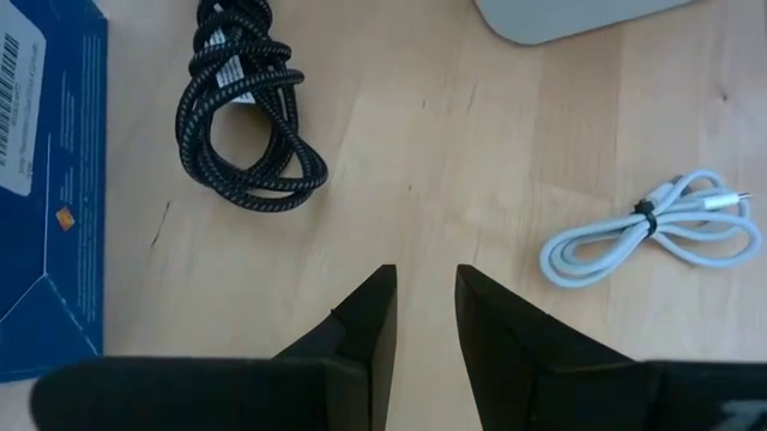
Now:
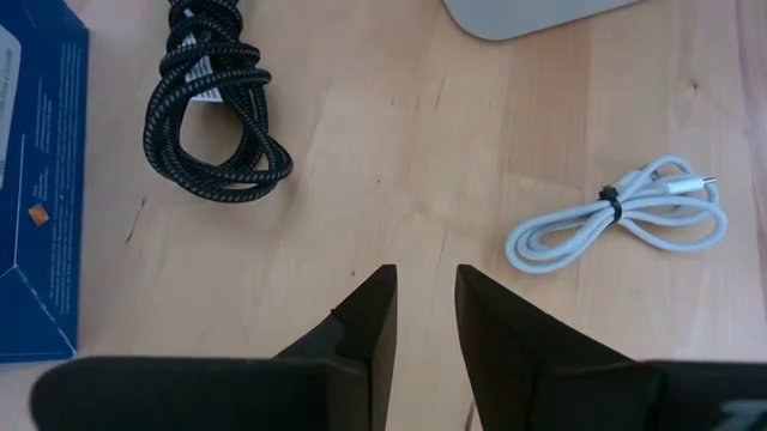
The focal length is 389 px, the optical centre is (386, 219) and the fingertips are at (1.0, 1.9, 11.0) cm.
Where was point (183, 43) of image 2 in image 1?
[212, 40]
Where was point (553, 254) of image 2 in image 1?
[588, 269]
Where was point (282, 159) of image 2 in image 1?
[317, 166]
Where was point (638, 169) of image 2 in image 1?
[669, 182]
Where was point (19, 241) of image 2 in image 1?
[48, 247]
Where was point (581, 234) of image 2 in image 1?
[616, 248]
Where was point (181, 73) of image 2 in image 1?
[213, 72]
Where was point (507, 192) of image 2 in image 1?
[539, 202]
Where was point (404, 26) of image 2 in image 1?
[435, 26]
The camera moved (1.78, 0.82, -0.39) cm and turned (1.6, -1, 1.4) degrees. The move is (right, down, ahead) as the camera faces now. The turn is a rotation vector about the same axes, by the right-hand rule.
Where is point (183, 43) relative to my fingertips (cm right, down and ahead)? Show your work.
Same point in image 1: (212, 40)
Lens distortion: small
Corrected for the turn = (212, 40) rotated by (-1.6, 1, -1.4) degrees = (218, 58)
Disparity in x = 218 - 183 = 35 px
Pixels from centre = 218 - 386 = -168 px
Depth = (focal length * move right - pixels from centre * move ahead) / disparity = (389 * 1.78 - (-168) * (-0.39)) / 35 = (692.42 - 65.52) / 35 = 626.9 / 35 = 17.9 cm
Right of the camera = (x - centre x) * depth / focal length = (183 - 386) * 17.9 / 389 = -9.3 cm
Down from the camera = (y - centre y) * depth / focal length = (43 - 219) * 17.9 / 389 = -8.1 cm
From the fingertips = (right, down, depth) - fingertips = (-9.3, -8.1, 17.9) - (1.0, 1.9, 11.0) = (-10.3, -10.0, 6.9) cm
Between the fingers? no
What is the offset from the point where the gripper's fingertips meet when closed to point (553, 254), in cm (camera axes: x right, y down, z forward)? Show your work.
Same point in image 1: (588, 269)
Lens distortion: small
Corrected for the turn = (588, 269) rotated by (-1.6, 1, -1.4) degrees = (599, 275)
Disparity in x = 599 - 553 = 46 px
Pixels from centre = 599 - 386 = 213 px
Depth = (focal length * move right - pixels from centre * move ahead) / disparity = (389 * 1.78 - 213 * (-0.39)) / 46 = (692.42 - (-83.07)) / 46 = 775.49 / 46 = 16.9 cm
Right of the camera = (x - centre x) * depth / focal length = (553 - 386) * 16.9 / 389 = 7.3 cm
Down from the camera = (y - centre y) * depth / focal length = (254 - 219) * 16.9 / 389 = 1.5 cm
From the fingertips = (right, down, depth) - fingertips = (7.3, 1.5, 16.9) - (1.0, 1.9, 11.0) = (6.3, -0.4, 5.9) cm
Between the fingers? no
